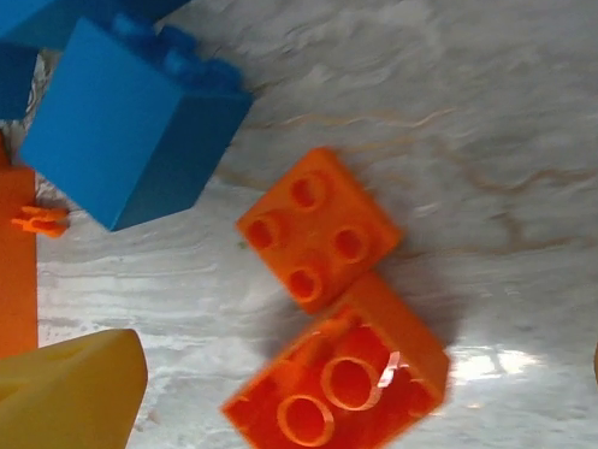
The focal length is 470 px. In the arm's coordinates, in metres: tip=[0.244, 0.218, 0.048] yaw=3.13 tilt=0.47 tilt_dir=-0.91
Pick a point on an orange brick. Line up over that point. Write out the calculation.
Orange brick: pixel (318, 229)
Spot straight below the gripper: (389, 324)
Error right in the image ~ -0.020 m
Error up in the image ~ 0.020 m
Image right, in the arm's axes = (cos(yaw), sin(yaw)) = (cos(3.13), sin(3.13)) = (-1.000, 0.012)
Image up, in the arm's axes = (-sin(yaw), cos(yaw)) = (-0.012, -1.000)
Move = error right * image right + error up * image up = -0.020 * (-1.000, 0.012) + 0.020 * (-0.012, -1.000) = (0.020, -0.020) m
Goal = tip + move = (0.244, 0.218) + (0.020, -0.020) = (0.264, 0.198) m
Distance to move = sqrt(0.020**2 + (-0.020)**2) = 0.028 m
Already lined up (within 0.02 m)? 0.028 >= 0.02, so no
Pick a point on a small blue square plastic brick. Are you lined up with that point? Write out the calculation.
Small blue square plastic brick: pixel (138, 118)
Spot straight below the gripper: (389, 324)
Error right in the image ~ -0.052 m
Error up in the image ~ 0.047 m
Image right, in the arm's axes = (cos(yaw), sin(yaw)) = (cos(3.13), sin(3.13)) = (-1.000, 0.012)
Image up, in the arm's axes = (-sin(yaw), cos(yaw)) = (-0.012, -1.000)
Move = error right * image right + error up * image up = -0.052 * (-1.000, 0.012) + 0.047 * (-0.012, -1.000) = (0.051, -0.048) m
Goal = tip + move = (0.244, 0.218) + (0.051, -0.048) = (0.295, 0.170) m
Distance to move = sqrt(0.051**2 + (-0.048)**2) = 0.070 m
Lined up (within 0.02 m)? 0.070 >= 0.02, so no
